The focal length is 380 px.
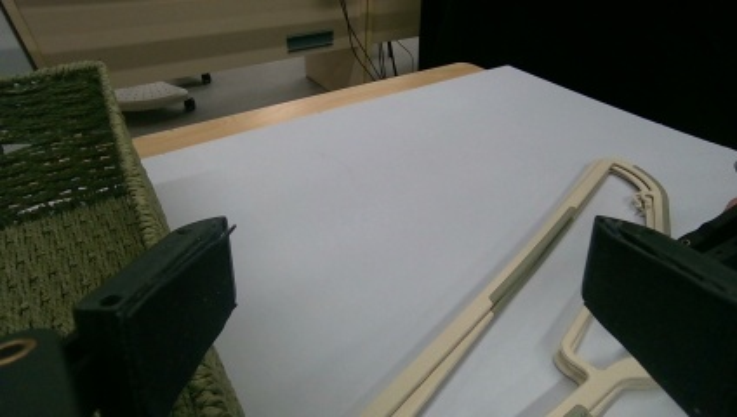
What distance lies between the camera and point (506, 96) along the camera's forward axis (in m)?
0.58

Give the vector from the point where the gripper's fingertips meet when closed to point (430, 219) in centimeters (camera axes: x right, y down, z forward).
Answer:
(4.7, 0.3, 23.8)

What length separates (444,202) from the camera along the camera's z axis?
37.2cm

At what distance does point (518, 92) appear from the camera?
590mm

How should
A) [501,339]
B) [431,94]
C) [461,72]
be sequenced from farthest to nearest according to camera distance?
[461,72], [431,94], [501,339]

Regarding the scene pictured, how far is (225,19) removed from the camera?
1335 mm

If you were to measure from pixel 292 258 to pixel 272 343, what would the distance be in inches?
3.02

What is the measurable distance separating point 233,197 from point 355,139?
0.542 feet

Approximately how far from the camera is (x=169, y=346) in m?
0.07

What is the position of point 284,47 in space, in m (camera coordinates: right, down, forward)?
(-0.340, -0.645, 1.506)

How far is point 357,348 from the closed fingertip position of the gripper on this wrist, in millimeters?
160

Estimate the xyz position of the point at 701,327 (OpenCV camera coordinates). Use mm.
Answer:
(57, 20, 64)

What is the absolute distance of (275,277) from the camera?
0.29 metres

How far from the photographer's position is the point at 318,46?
158.4cm

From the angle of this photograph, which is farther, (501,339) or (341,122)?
(341,122)

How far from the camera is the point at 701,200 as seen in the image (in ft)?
1.27

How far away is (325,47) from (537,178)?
55.61 inches

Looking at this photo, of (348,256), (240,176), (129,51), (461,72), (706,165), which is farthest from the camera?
(129,51)

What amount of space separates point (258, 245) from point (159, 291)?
0.852ft

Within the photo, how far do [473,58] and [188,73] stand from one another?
1.03 meters

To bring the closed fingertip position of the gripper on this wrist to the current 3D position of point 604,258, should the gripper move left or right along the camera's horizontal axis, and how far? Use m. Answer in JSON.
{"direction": "right", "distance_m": 0.043}

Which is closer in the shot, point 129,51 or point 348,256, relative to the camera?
point 348,256

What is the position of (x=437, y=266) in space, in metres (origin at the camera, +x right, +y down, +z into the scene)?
(0.055, 0.047, 0.307)

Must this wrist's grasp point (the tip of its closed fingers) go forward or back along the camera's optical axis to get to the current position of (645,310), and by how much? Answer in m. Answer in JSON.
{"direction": "back", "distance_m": 0.039}

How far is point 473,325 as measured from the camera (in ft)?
0.86

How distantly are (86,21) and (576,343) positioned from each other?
4.822 feet

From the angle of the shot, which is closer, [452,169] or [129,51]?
[452,169]
